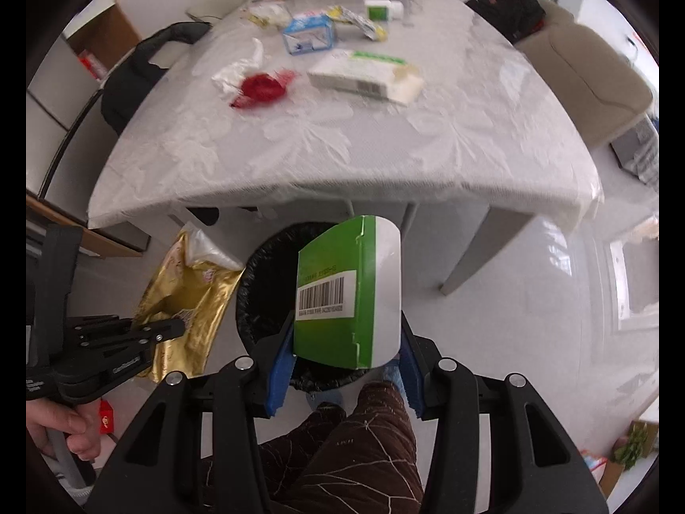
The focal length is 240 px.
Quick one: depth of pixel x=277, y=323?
478 millimeters
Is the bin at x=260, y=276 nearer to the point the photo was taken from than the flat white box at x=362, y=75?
no
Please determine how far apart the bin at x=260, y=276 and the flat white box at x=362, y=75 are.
373 millimeters
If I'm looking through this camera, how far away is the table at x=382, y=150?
185 millimeters
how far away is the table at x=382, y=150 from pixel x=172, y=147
266 millimeters
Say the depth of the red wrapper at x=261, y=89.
206 millimeters
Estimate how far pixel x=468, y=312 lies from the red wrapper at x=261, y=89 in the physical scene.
919 millimeters
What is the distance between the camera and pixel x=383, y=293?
79 millimeters
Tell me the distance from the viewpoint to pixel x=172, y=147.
231 millimeters
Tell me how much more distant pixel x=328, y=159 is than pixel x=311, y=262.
83 millimeters
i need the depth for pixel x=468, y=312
829 millimeters
